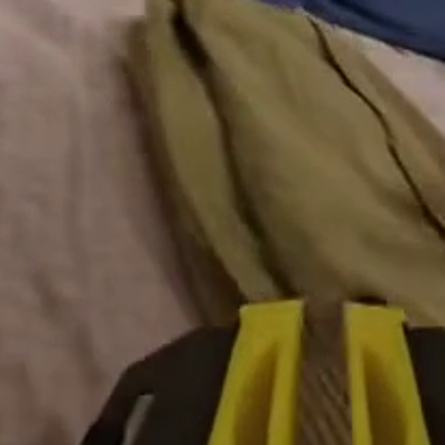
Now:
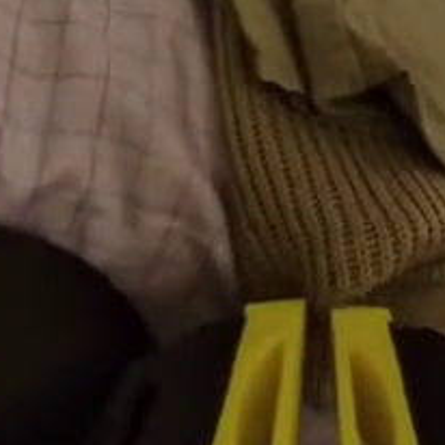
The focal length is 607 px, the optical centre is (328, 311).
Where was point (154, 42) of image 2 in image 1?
[152, 333]
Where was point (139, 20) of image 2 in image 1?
[137, 319]
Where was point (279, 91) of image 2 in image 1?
hidden
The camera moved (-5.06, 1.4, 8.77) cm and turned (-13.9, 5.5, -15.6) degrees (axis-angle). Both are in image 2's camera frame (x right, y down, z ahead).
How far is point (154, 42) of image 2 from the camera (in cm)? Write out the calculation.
Match in image 1: (152, 333)
Lens distortion: too large to triangulate
Depth by eye ≈ 24.2 cm
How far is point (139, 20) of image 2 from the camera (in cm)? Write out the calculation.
Match in image 1: (137, 319)
Lens distortion: too large to triangulate
Depth by eye ≈ 24.1 cm
